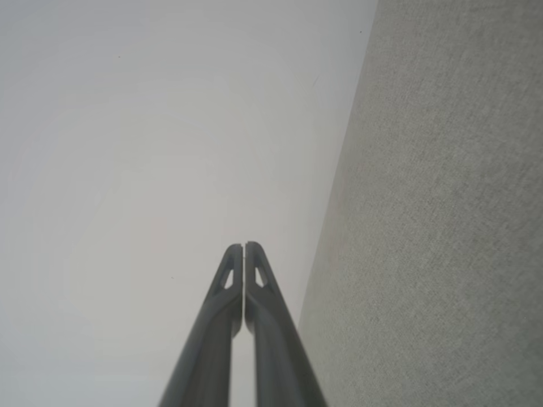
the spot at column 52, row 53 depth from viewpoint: 38.0cm
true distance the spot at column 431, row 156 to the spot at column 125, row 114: 42.9cm
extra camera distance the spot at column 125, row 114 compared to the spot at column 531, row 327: 29.2cm
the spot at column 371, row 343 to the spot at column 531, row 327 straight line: 16.0cm
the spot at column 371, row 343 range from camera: 27.7cm
